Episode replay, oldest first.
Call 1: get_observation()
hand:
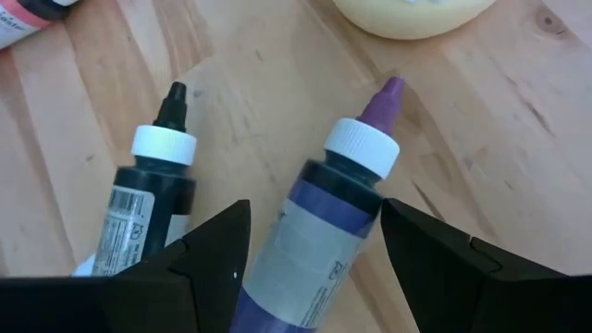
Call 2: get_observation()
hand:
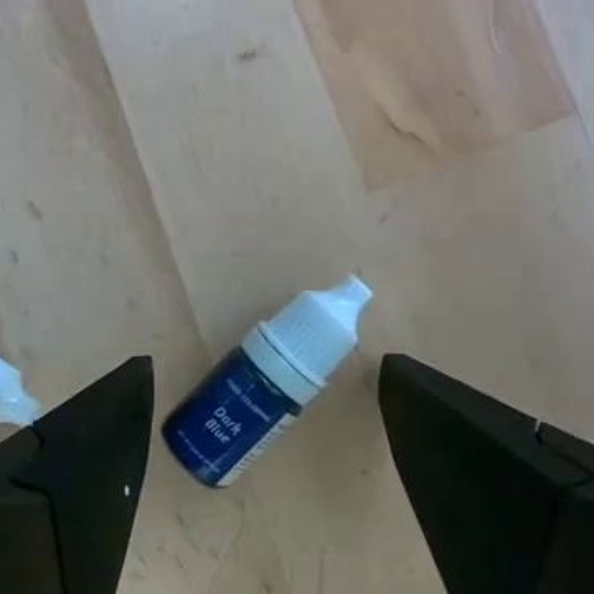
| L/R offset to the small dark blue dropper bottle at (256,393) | Left by 0.5 centimetres |
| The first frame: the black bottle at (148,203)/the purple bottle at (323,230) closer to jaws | The purple bottle |
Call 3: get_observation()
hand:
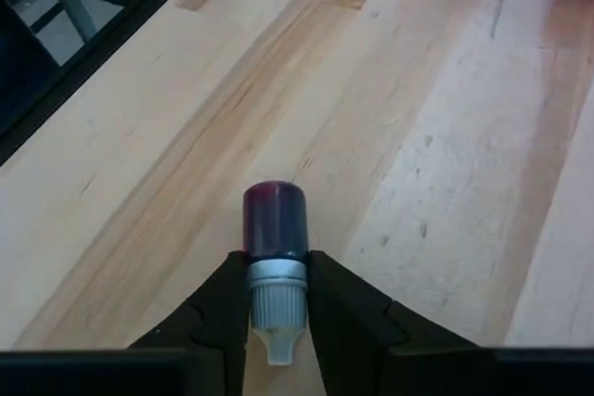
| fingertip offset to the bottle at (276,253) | Left by 0.3 centimetres, up by 0.9 centimetres, back by 0.5 centimetres |
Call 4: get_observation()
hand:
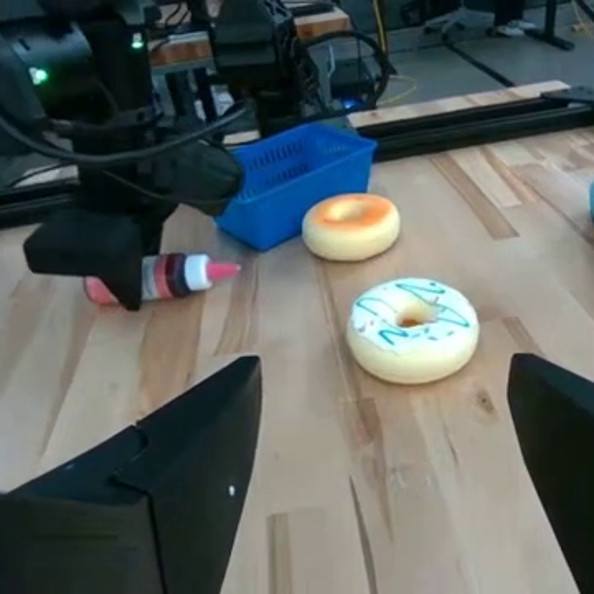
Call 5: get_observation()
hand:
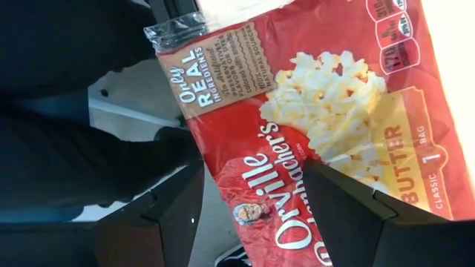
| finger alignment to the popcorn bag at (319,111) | Right by 2.5 centimetres, up by 2.7 centimetres |
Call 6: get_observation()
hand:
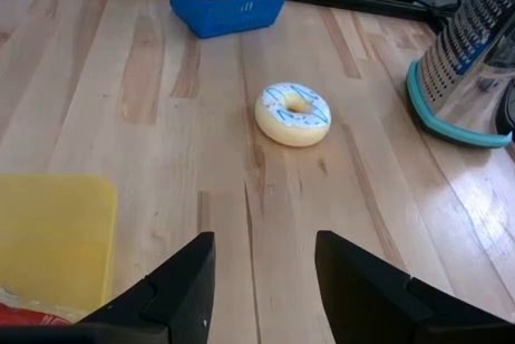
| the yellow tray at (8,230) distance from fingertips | 23.6 centimetres |
